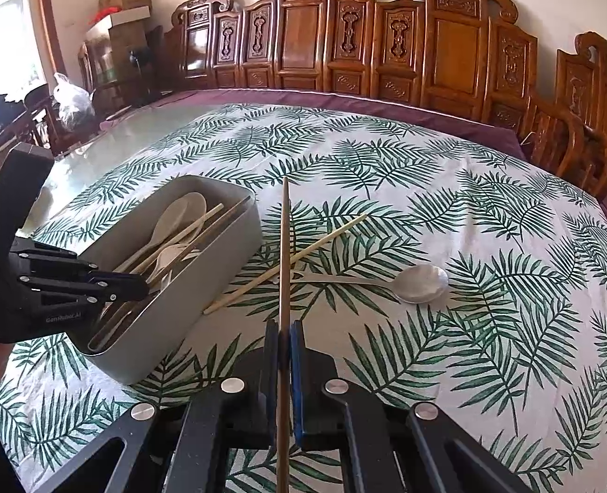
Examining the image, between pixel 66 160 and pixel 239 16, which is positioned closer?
pixel 66 160

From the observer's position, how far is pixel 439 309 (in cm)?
22.5

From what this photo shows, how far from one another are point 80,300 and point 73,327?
0.019 m

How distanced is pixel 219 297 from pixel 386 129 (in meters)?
0.449

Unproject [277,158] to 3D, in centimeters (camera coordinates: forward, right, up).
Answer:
(42.8, -3.9, 13.6)

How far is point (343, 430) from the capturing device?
0.060m

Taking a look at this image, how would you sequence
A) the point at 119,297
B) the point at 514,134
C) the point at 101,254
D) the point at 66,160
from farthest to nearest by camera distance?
the point at 514,134
the point at 66,160
the point at 101,254
the point at 119,297

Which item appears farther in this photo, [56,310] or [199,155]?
[199,155]

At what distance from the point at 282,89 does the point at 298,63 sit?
0.160 m

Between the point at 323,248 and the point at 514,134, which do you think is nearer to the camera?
the point at 323,248

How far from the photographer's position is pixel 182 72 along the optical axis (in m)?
1.479

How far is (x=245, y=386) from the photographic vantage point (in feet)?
0.232

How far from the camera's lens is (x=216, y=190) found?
0.291 metres

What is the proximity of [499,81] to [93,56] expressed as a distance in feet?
7.372

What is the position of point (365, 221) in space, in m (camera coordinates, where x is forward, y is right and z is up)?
(0.310, 0.068, 0.027)

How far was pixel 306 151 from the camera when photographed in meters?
0.443

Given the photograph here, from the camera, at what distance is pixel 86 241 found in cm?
31.2

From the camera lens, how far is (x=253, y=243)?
0.272 meters

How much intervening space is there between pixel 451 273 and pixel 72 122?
2021 millimetres

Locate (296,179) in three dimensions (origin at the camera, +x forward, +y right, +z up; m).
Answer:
(0.380, -0.009, 0.091)

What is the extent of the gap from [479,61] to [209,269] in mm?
1224

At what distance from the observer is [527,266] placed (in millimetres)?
252

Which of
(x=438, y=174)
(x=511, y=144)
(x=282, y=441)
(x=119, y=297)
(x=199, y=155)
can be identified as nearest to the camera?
(x=282, y=441)
